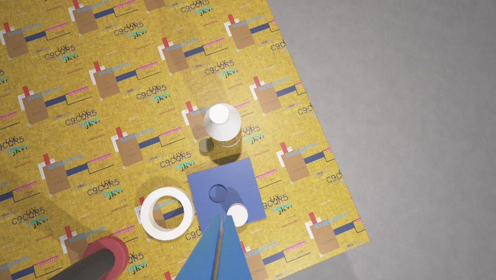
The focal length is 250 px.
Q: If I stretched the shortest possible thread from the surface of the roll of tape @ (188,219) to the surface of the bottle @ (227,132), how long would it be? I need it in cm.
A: approx. 13.1 cm
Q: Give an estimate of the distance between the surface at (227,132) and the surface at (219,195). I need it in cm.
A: approx. 19.7 cm
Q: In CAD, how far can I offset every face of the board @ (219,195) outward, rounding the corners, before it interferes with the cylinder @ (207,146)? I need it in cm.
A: approx. 3.6 cm
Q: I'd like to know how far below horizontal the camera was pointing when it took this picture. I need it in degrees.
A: approx. 83°
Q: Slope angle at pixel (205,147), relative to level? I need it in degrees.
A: approx. 0°
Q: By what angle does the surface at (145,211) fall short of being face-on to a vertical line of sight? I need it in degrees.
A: approx. 1°
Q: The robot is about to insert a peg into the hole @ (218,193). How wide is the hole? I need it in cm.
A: approx. 4.1 cm
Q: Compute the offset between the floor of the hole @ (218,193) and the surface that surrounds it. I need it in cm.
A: approx. 1.2 cm
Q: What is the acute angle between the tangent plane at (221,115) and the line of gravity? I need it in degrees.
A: approx. 90°
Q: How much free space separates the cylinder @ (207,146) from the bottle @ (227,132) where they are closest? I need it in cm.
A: approx. 0.6 cm
